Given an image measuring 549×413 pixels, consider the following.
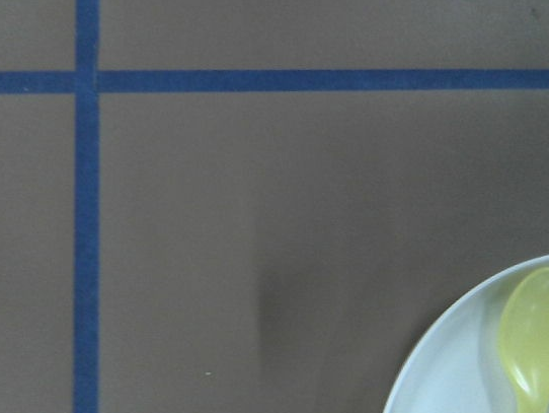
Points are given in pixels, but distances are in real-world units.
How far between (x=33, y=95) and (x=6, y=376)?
11.9 centimetres

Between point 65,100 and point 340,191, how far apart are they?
0.416 feet

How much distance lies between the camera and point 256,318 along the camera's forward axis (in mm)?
204

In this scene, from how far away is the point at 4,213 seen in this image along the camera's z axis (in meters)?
0.201

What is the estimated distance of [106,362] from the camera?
19.7 cm

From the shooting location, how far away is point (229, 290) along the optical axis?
204mm

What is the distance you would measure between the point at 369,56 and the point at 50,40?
0.468 ft

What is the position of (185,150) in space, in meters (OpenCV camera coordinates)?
(-0.039, -0.024, 0.209)

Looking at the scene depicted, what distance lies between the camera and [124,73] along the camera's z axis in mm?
209

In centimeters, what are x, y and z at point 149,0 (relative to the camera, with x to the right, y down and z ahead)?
(-5.6, -9.2, 21.5)

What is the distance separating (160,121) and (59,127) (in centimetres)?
4.3

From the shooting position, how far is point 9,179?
0.203 m

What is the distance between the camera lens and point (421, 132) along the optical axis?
0.714 feet

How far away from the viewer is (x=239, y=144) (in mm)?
211

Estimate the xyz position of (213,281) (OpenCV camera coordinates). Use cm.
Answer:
(-2.7, 3.3, 20.4)

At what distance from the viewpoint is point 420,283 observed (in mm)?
211

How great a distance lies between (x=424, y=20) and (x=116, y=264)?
0.180 m

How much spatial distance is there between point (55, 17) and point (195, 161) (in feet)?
0.291
